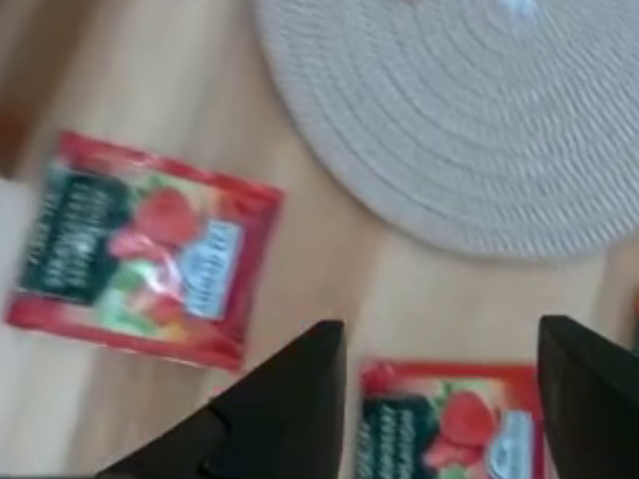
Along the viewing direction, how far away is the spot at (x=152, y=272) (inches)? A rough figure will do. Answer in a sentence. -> In this image, the depth of the spot at (x=152, y=272) is roughly 9 inches.
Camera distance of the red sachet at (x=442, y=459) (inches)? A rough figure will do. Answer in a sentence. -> The red sachet at (x=442, y=459) is at a depth of 9 inches.
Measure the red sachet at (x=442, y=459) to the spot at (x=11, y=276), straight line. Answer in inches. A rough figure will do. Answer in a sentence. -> In the real scene, the red sachet at (x=442, y=459) and the spot at (x=11, y=276) are separated by 6 inches, point to point.
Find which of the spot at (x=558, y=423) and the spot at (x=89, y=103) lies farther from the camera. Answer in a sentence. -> When the spot at (x=558, y=423) and the spot at (x=89, y=103) are compared by camera distance, the farther is the spot at (x=89, y=103).
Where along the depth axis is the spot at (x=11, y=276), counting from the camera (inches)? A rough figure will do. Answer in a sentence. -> The distance from the camera to the spot at (x=11, y=276) is 9 inches.
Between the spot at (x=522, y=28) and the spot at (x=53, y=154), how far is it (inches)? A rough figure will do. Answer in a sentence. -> Between the spot at (x=53, y=154) and the spot at (x=522, y=28), the distance is 7 inches.
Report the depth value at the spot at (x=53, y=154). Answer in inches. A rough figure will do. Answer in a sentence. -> The depth of the spot at (x=53, y=154) is 9 inches.
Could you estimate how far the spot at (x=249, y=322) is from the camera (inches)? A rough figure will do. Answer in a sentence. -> Measured from the camera, the spot at (x=249, y=322) is 9 inches away.
